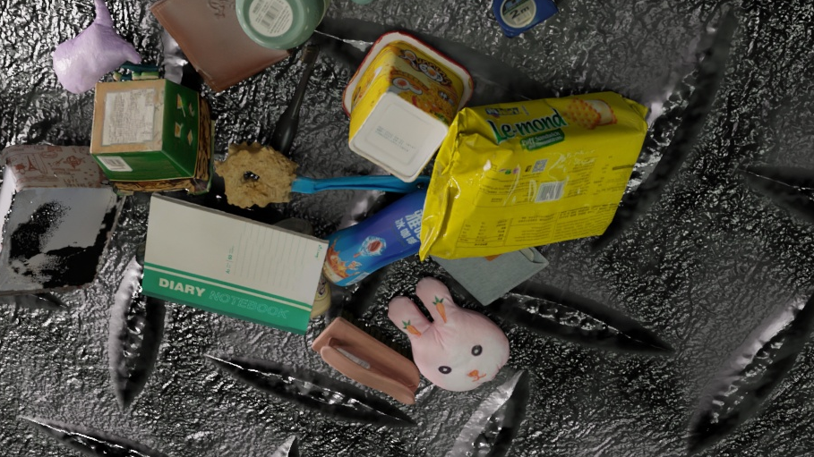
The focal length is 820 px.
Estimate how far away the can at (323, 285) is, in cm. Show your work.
Opposite edges: (288, 217), (325, 313)
Actual size parallel to the image plane ≈ 12.4 cm
Apparent size = √((325 - 288)² + (313 - 217)²) = 103 px
Depth = focal length · actual size / apparent size = 820 · 12.4 / 103 = 98.7 cm
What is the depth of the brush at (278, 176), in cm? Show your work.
Opposite edges: (224, 194), (424, 178)
Actual size parallel to the image plane ≈ 22.6 cm
Apparent size = √((424 - 224)² + (194 - 178)²) = 201 px
Depth = focal length · actual size / apparent size = 820 · 22.6 / 201 = 92.2 cm
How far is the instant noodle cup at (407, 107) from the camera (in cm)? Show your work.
Opposite edges: (434, 49), (364, 158)
Actual size parallel to the image plane ≈ 13.1 cm
Apparent size = √((434 - 364)² + (158 - 49)²) = 130 px
Depth = focal length · actual size / apparent size = 820 · 13.1 / 130 = 82.6 cm
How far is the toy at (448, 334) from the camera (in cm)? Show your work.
Opposite edges: (394, 297), (493, 378)
Actual size parallel to the image plane ≈ 15.9 cm
Apparent size = √((493 - 394)² + (378 - 297)²) = 128 px
Depth = focal length · actual size / apparent size = 820 · 15.9 / 128 = 101.9 cm
